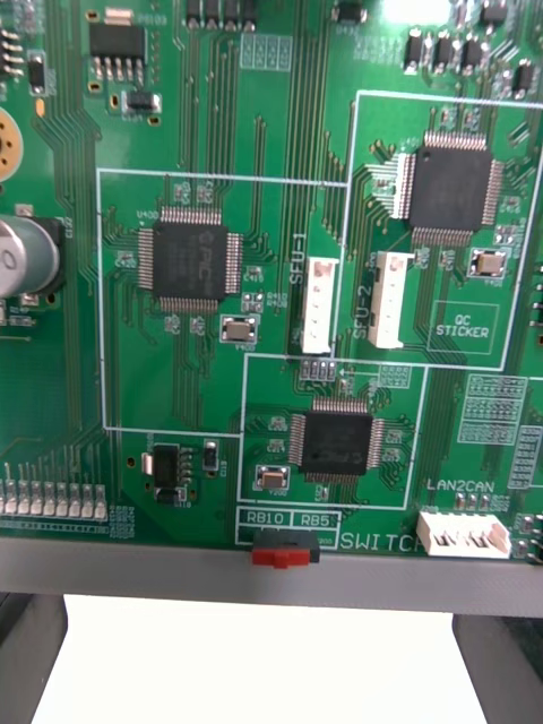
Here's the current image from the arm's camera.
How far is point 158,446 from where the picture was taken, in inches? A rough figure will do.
Around 3 inches.
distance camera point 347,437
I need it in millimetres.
Maybe 66 millimetres.
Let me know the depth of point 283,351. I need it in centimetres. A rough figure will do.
6 centimetres, roughly.
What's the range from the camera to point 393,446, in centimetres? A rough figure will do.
I'd estimate 7 centimetres.
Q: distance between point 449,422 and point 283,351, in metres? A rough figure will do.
That's roughly 0.03 metres.
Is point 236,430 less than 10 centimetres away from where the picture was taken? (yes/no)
yes
